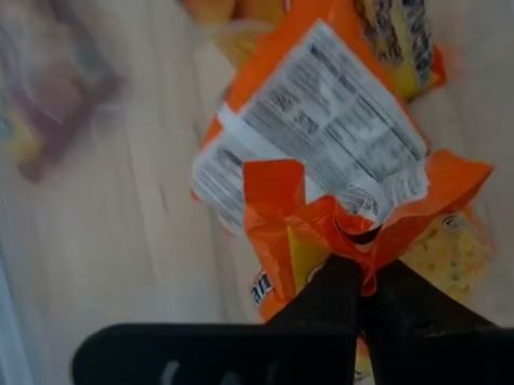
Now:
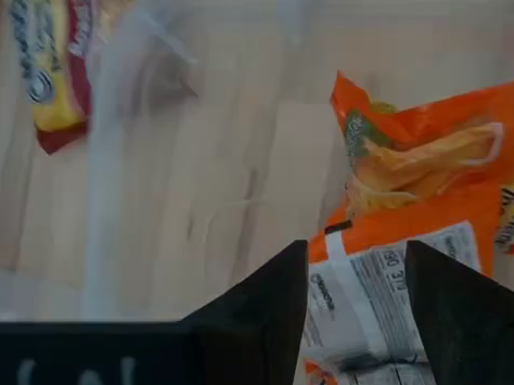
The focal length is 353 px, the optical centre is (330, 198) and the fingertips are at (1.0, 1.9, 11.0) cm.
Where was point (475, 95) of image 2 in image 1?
out of view
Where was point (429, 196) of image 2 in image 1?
[282, 16]
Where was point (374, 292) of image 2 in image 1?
[286, 143]
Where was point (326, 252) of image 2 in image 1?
[219, 121]
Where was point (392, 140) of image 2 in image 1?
out of view
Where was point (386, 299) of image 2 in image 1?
[305, 149]
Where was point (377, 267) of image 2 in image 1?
[274, 116]
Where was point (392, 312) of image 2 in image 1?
[317, 160]
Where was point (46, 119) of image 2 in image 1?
[17, 150]
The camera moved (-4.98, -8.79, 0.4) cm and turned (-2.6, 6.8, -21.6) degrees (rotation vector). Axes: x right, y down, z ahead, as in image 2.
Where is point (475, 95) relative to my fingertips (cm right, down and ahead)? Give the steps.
Same point in image 1: out of view, so can't triangulate
Depth: about 11.9 cm
Right of the camera = (x - centre x) * depth / focal length = (475 - 330) * 11.9 / 353 = 4.9 cm
Down from the camera = (y - centre y) * depth / focal length = (95 - 198) * 11.9 / 353 = -3.5 cm
Offset = (right, down, depth) - fingertips = (4.9, -3.5, 11.9) - (1.0, 1.9, 11.0) = (3.9, -5.4, 0.9) cm
Would closing now pinch that exact spot? no
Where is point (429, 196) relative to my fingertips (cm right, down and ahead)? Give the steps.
Same point in image 1: (282, 16)
Lens distortion: small
Without the rotation = (282, 16) rotated by (2.6, -6.8, 21.6) degrees = (315, -20)
Parallax in y = -20 - 196 = -216 px
Pixels from centre = -20 - 198 = -218 px
Depth = (focal length * move down - pixels from centre * move ahead) / parallax = (353 * (-8.79) - (-218) * 0.4) / (-216) = (-3102.87 - (-87.2)) / (-216) = -3015.67 / (-216) = 14.0 cm
Right of the camera = (x - centre x) * depth / focal length = (429 - 330) * 14.0 / 353 = 3.9 cm
Down from the camera = (y - centre y) * depth / focal length = (196 - 198) * 14.0 / 353 = -0.1 cm
Offset = (right, down, depth) - fingertips = (3.9, -0.1, 14.0) - (1.0, 1.9, 11.0) = (2.9, -2.0, 3.0) cm
Would closing now pinch that exact spot? no
